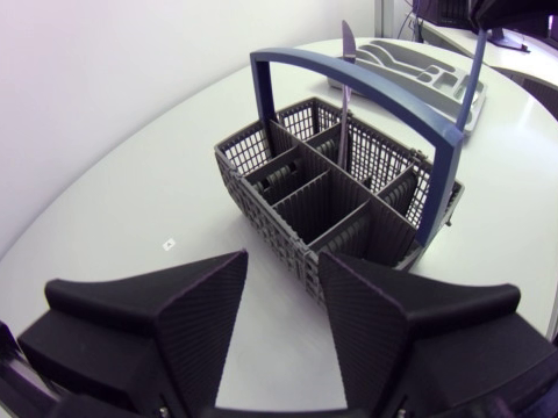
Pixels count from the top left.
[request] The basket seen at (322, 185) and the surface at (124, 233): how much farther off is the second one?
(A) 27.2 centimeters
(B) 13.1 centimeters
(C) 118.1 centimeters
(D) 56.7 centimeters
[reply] (B) 13.1 centimeters
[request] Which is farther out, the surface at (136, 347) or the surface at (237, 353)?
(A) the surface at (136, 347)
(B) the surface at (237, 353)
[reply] (B) the surface at (237, 353)
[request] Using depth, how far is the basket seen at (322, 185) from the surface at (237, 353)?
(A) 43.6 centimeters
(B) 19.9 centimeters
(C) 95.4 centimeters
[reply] (B) 19.9 centimeters
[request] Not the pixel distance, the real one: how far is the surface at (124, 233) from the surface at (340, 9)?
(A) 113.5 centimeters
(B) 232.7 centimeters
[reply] (A) 113.5 centimeters
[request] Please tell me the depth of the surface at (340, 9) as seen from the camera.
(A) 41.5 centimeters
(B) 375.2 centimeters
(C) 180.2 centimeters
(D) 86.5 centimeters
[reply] (D) 86.5 centimeters
